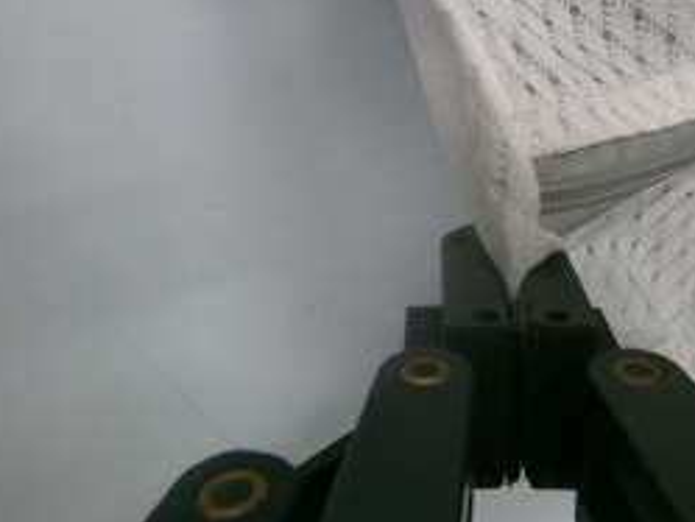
The z-distance from the camera to pixel column 65, row 93 is 0.139 m.
The Euclidean distance from pixel column 79, row 249 to pixel column 378, row 422 measures 0.093 m.
In the real scene, pixel column 431, row 394 and pixel column 60, row 160 are separated by 0.104 m, point to point.
From the viewpoint of this photo, pixel column 79, row 249 is 0.135 m away.
The distance separating pixel column 590, row 478 and pixel column 65, row 93 is roughly 0.129 m.
When pixel column 60, row 160 and pixel column 590, row 478 are compared by camera distance, the farther is pixel column 60, row 160.
